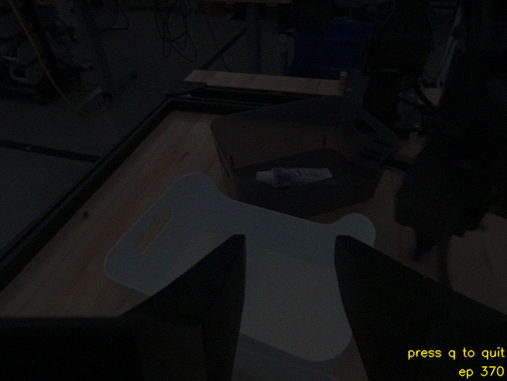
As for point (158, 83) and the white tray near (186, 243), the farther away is point (158, 83).
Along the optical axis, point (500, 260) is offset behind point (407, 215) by 9.5 cm.
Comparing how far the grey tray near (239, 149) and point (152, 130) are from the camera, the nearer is the grey tray near (239, 149).
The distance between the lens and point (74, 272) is 35.5 cm.
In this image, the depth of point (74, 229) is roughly 40.2 cm.
